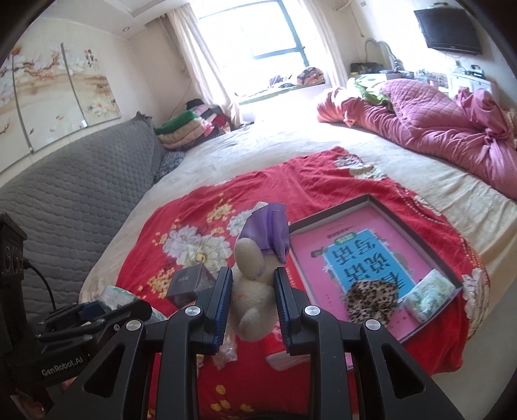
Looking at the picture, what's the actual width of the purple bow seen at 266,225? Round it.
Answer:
Looks like 3 cm.
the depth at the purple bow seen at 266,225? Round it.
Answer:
12 cm or so.
